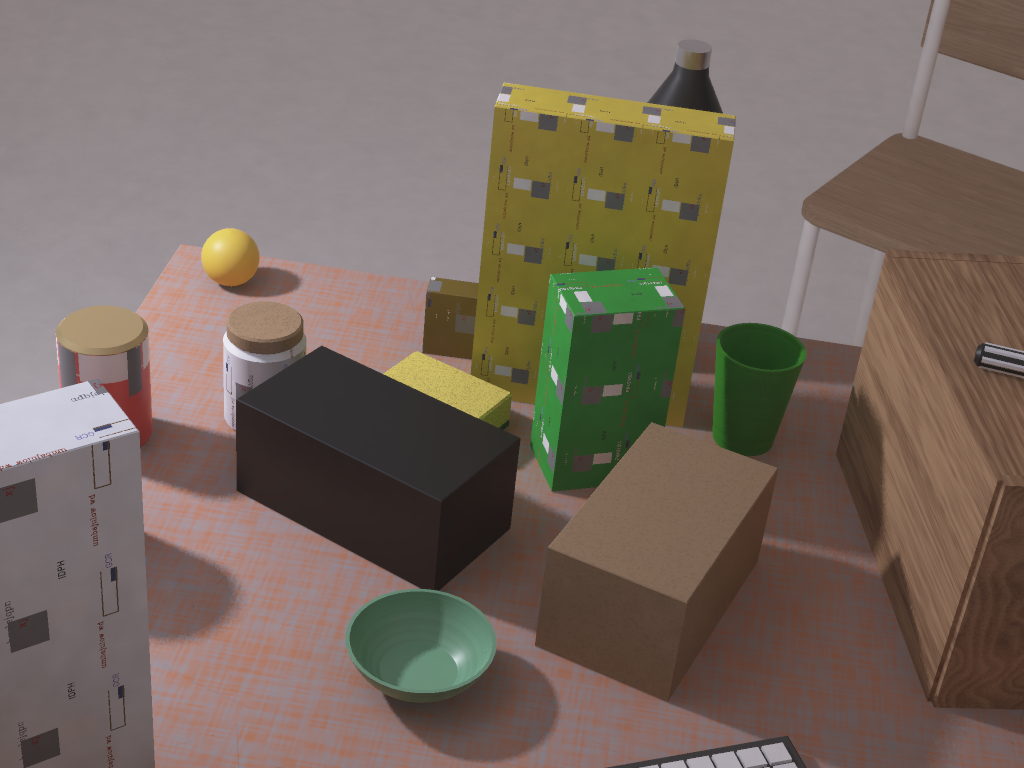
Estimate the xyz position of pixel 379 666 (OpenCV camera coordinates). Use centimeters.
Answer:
(-9.7, 20.6, 119.8)

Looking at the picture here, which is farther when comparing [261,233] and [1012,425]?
[261,233]

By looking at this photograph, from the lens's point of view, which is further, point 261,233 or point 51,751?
point 261,233

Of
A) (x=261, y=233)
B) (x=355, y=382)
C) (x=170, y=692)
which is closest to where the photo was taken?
(x=170, y=692)

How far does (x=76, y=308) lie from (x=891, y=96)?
2276mm

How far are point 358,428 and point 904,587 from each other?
0.446 metres

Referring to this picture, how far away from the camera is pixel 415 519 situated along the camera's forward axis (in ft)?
4.090

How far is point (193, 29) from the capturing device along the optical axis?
14.054 ft

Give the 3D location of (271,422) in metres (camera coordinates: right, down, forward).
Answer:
(-0.190, 0.030, 1.294)

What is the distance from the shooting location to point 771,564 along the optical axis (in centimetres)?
134.2

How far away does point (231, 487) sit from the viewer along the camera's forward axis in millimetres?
1363

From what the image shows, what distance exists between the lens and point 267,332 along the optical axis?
1.374m

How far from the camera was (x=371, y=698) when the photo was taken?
1.176 meters

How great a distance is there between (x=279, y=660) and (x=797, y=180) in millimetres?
2870

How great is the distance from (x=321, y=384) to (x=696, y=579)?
0.359 metres

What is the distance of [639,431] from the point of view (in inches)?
54.50

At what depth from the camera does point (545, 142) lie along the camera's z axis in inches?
53.46
